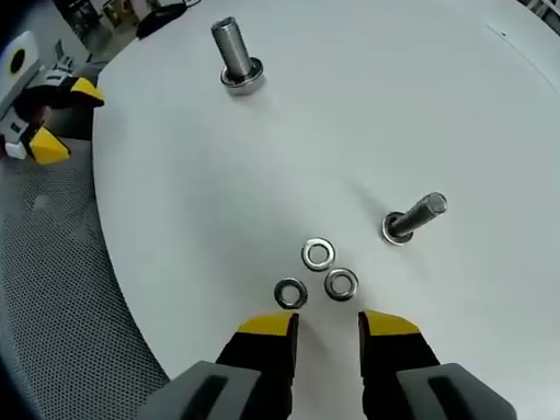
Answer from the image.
Looking at this photo, would you say the point at column 338, row 324 is nearer to the camera than the point at column 226, row 128?
Yes
Looking at this photo, would you say the point at column 180, row 261 is nearer to the camera than the point at column 163, row 148?
Yes
Looking at this photo, would you say the point at column 473, row 226 is nearer to the camera than the point at column 171, row 217?
Yes
